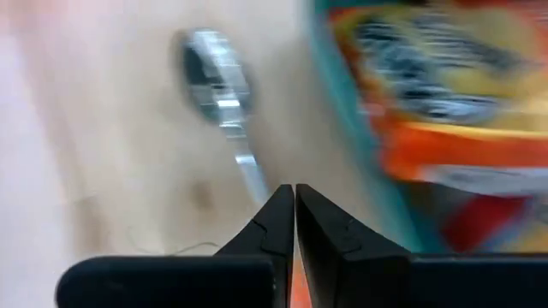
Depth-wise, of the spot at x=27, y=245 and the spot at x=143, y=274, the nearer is the spot at x=143, y=274.
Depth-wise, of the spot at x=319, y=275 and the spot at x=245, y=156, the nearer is the spot at x=319, y=275.
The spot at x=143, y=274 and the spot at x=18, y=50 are 203 mm apart.
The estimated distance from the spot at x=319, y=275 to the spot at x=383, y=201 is 90 mm.
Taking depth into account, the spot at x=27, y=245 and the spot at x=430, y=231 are 227 mm apart.
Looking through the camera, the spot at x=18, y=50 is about 165 mm away.
